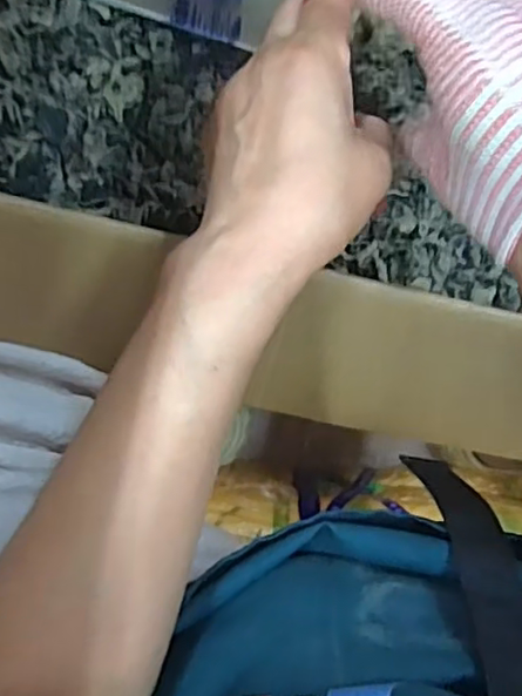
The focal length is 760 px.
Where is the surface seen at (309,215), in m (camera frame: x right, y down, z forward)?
(0.019, -0.051, 0.299)

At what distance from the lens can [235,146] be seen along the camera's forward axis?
319mm

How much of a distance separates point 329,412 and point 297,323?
0.316ft

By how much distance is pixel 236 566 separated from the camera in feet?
1.17

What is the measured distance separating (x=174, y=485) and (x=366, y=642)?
115 millimetres

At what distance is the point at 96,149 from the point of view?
531 mm

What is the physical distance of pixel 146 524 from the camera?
283 millimetres

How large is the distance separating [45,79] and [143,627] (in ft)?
1.27

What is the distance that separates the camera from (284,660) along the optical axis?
0.32 meters

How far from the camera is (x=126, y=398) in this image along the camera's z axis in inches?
11.59

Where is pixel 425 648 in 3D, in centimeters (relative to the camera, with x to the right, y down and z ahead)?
(7.2, 13.2, 32.2)

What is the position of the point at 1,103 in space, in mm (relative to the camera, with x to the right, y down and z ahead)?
(-168, -157, 511)

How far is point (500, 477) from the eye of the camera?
2.073 feet

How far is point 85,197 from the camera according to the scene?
525mm

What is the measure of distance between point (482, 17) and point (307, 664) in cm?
25.7

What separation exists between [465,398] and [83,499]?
0.31 m

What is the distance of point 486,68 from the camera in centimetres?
26.3

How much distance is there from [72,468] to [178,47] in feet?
1.31
